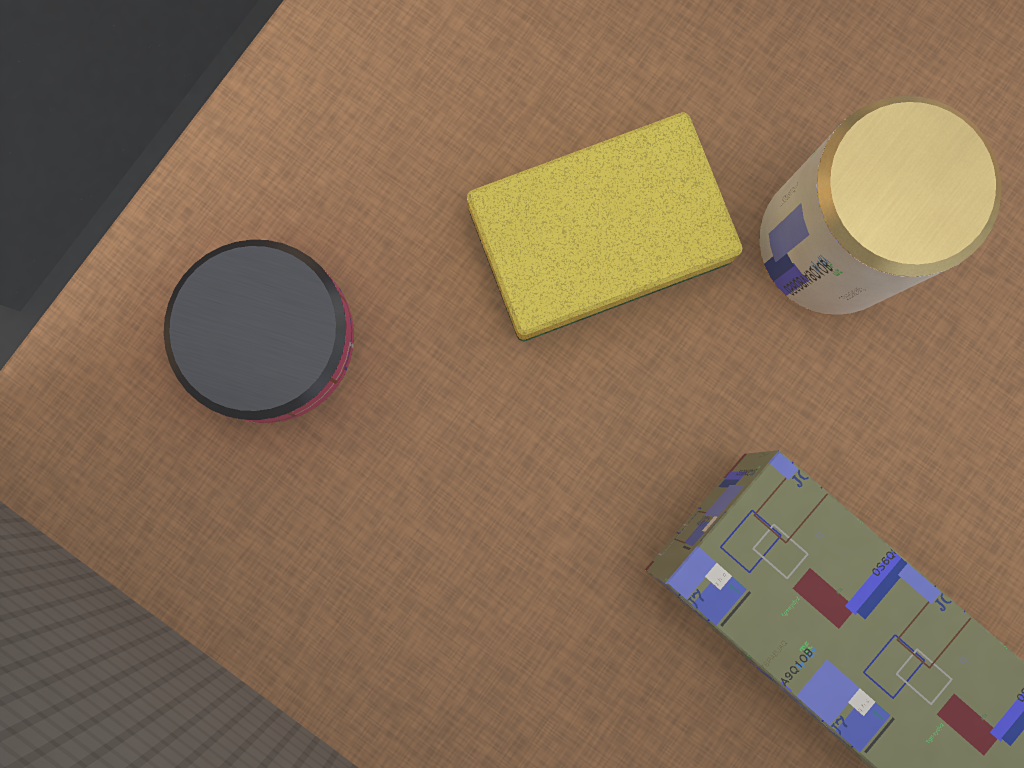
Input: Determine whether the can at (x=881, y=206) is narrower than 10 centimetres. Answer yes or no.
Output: Yes
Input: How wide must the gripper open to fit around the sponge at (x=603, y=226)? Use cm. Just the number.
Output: 7.6
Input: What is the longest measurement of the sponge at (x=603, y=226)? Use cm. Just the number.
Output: 11.4
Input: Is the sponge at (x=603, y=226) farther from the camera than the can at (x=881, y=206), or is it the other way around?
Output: sponge
